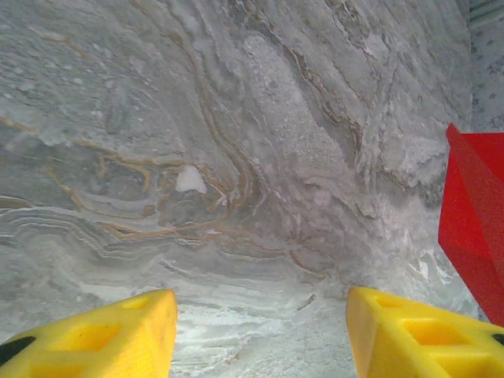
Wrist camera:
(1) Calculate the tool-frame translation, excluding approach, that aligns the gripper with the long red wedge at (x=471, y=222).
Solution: 16.6 cm right, 5.5 cm down
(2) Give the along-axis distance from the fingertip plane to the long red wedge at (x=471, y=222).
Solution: 13.9 cm
